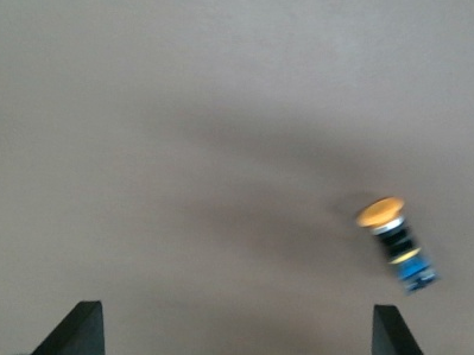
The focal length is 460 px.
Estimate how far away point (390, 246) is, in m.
0.399
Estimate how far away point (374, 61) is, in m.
0.401
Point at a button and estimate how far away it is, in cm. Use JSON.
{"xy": [397, 240], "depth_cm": 39.6}
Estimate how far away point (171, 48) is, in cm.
41.3
